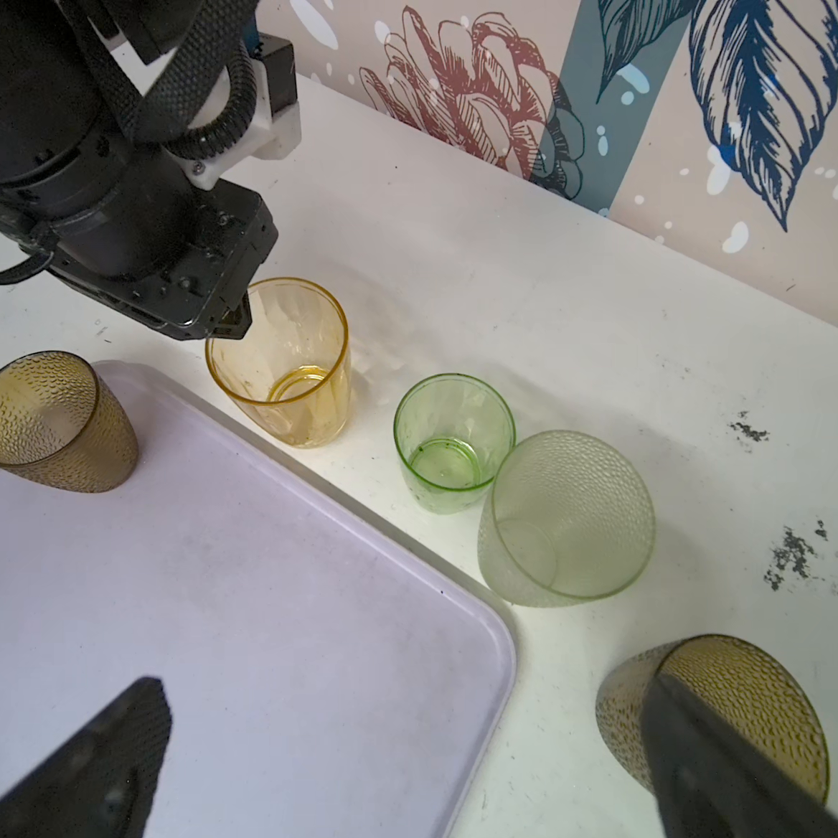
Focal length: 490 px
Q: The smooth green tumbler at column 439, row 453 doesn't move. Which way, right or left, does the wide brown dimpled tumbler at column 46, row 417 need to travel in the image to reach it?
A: Right
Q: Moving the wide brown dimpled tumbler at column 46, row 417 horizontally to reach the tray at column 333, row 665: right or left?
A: Right
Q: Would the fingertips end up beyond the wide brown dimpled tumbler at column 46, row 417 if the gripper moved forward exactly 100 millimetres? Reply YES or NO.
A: NO
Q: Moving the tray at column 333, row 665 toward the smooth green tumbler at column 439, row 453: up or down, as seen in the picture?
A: Up
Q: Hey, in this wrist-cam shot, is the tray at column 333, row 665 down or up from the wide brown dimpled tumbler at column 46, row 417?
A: Down
